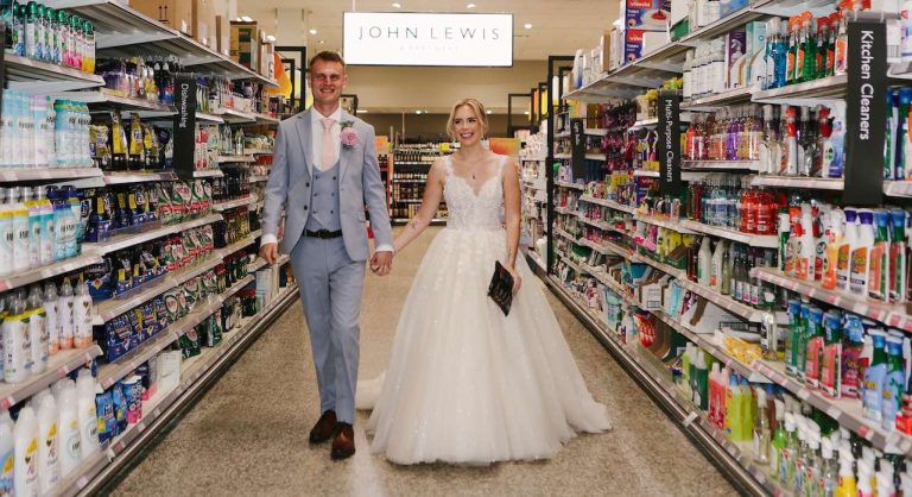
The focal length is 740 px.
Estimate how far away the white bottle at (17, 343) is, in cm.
255.9
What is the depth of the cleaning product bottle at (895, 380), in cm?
222.9
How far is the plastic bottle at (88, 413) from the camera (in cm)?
298.6
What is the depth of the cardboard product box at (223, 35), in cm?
519.5
